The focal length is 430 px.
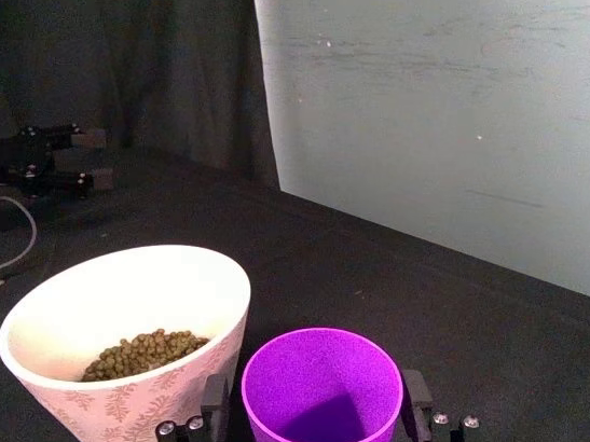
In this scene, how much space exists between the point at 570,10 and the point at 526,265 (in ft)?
1.190

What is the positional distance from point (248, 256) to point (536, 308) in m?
0.260

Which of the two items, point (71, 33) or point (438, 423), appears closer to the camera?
point (438, 423)

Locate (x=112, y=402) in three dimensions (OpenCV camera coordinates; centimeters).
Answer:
(-8.1, 8.0, 18.3)

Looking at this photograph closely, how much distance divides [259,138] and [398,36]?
0.338 metres

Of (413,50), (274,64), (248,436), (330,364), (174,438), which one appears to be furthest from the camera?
(274,64)

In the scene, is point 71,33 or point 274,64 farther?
point 274,64

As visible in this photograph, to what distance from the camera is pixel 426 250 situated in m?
0.426

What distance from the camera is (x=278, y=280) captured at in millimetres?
392

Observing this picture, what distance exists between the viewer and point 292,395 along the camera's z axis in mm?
171

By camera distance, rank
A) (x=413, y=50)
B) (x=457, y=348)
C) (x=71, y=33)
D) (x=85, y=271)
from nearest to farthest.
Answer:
(x=85, y=271) → (x=457, y=348) → (x=413, y=50) → (x=71, y=33)

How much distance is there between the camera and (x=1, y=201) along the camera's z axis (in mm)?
597

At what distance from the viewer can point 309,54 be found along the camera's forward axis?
2.845 ft

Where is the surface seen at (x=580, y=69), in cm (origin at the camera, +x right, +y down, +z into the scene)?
(36.2, -19.2, 54.7)

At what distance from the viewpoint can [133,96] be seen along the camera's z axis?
86.2 cm

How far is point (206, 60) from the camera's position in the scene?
90.3 centimetres

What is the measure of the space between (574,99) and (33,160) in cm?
63.9

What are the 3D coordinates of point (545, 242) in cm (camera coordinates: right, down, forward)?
(37.8, 3.2, 64.6)

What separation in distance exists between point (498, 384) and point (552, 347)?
5.9 cm

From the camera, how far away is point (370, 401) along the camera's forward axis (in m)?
0.163

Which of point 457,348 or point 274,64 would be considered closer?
point 457,348

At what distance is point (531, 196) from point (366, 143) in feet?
1.020

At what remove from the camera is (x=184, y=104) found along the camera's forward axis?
3.024ft
